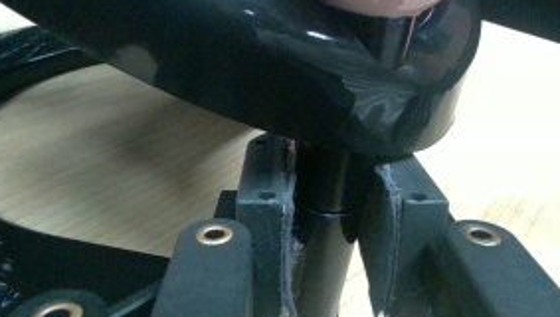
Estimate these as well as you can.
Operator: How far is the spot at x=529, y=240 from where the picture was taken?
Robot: About 200 millimetres.
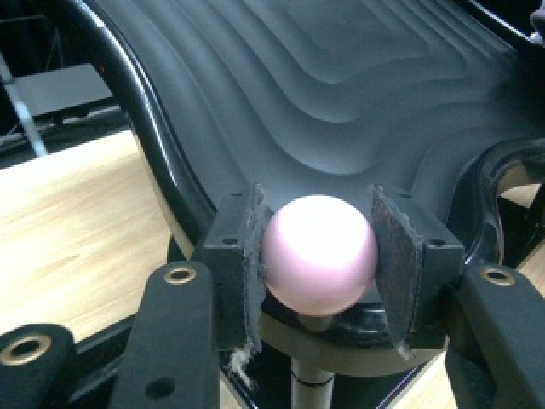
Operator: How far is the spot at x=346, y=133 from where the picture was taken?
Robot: About 184 millimetres.
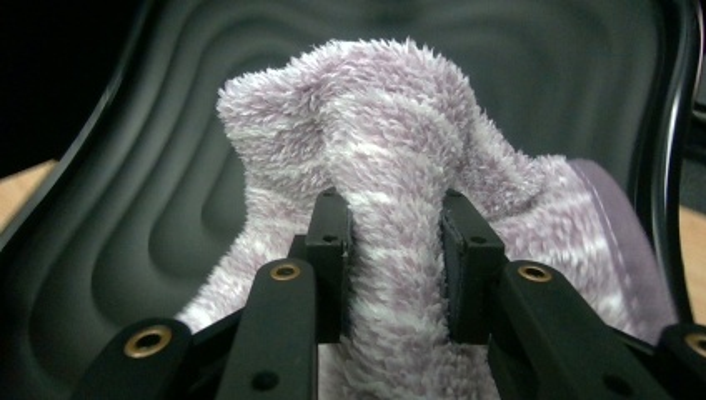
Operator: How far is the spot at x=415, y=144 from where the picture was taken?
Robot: About 91 millimetres.
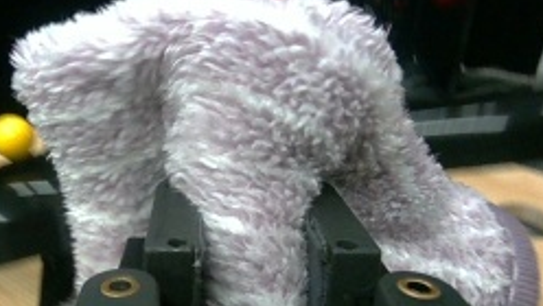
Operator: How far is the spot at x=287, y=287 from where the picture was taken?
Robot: About 84 millimetres.
